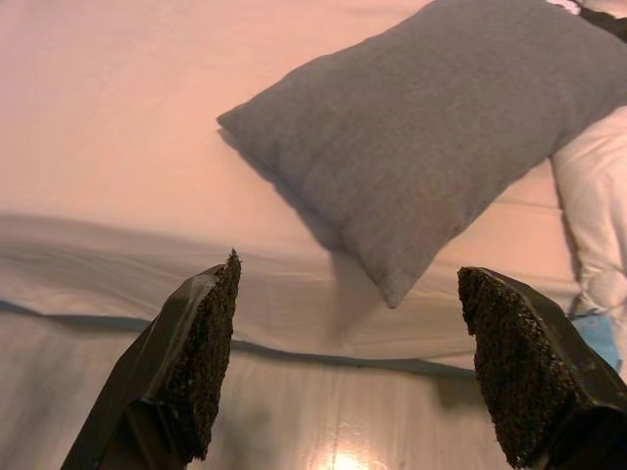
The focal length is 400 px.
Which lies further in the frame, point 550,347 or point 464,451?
point 464,451

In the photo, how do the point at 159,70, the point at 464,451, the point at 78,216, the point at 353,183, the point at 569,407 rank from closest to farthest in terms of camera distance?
the point at 569,407 < the point at 353,183 < the point at 78,216 < the point at 159,70 < the point at 464,451

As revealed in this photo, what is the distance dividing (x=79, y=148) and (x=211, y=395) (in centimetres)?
46.0

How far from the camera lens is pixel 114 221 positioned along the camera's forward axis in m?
0.413

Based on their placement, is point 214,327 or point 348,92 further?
point 348,92

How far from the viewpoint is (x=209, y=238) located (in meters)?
0.409

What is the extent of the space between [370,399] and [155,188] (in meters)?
0.548

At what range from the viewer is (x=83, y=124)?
47.0 cm

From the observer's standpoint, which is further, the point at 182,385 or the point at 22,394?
the point at 22,394

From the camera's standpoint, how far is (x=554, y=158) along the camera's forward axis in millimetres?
446

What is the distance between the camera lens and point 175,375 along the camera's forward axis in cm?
6.9

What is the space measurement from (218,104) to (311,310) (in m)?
0.274

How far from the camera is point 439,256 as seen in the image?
0.386m

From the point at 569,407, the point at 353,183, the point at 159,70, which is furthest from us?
the point at 159,70

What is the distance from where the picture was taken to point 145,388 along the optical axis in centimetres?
6.5

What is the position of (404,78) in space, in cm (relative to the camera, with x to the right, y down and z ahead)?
(8.6, -14.4, 37.9)

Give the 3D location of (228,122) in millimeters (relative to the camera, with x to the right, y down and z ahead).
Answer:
(-94, -118, 440)

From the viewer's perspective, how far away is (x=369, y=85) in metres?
0.378

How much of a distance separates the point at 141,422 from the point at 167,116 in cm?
46.9

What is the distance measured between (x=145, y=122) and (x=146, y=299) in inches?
8.79

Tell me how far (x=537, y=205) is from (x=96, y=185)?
0.476 metres

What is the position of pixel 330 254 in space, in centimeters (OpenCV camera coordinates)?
(1.7, 2.4, 39.9)

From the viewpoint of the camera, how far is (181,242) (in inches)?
16.24
